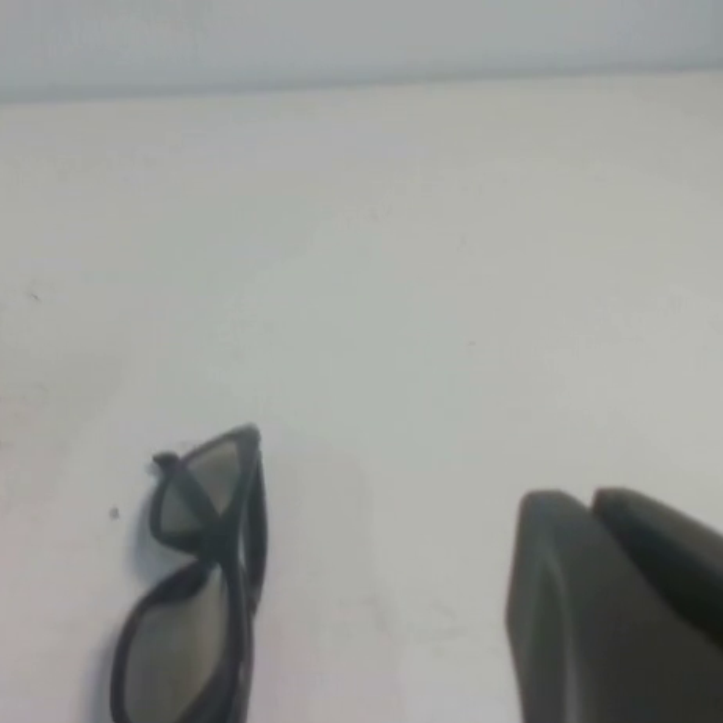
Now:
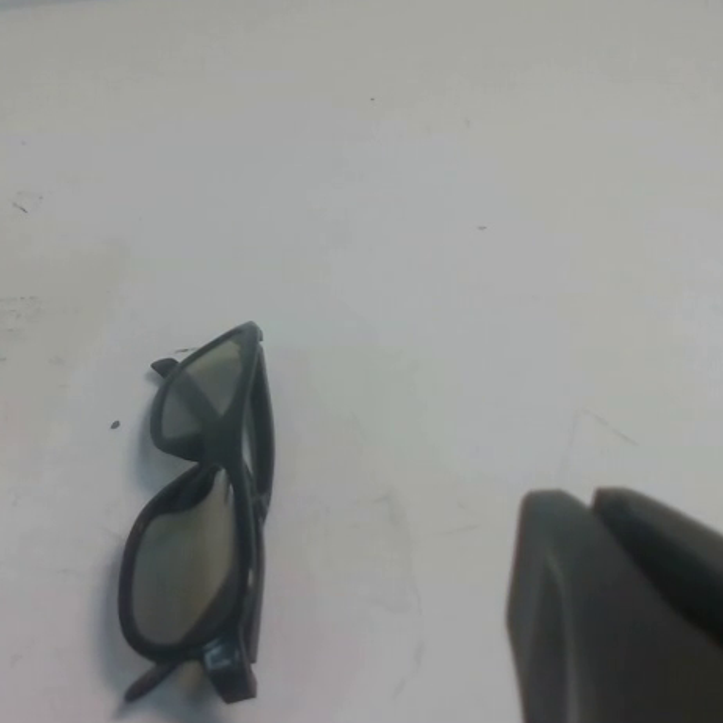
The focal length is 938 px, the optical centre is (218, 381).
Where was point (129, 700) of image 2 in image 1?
out of view
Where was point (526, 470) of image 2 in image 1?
hidden
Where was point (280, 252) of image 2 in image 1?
[278, 354]
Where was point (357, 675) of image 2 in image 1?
out of view
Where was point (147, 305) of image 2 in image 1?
[149, 398]
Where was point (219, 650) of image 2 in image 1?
out of view
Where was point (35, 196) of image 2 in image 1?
[45, 286]
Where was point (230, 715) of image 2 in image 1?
out of view
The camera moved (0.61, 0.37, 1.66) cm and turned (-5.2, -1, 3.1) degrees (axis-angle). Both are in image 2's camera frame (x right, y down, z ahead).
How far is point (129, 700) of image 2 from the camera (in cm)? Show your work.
In image 1: out of view, so can't triangulate
Estimated depth: about 25.8 cm
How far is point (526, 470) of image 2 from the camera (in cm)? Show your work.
In image 1: hidden, so can't triangulate
Estimated depth: about 31.0 cm
